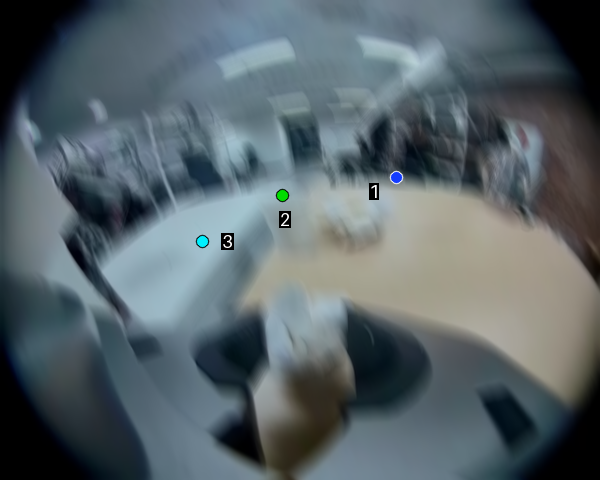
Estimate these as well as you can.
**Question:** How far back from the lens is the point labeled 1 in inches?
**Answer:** About 23.1 in.

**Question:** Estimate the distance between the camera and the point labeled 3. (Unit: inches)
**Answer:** About 9.9 in.

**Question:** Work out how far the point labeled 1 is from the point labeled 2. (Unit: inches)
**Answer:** About 25.7 in.

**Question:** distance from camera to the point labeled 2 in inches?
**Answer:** About 7.7 in.

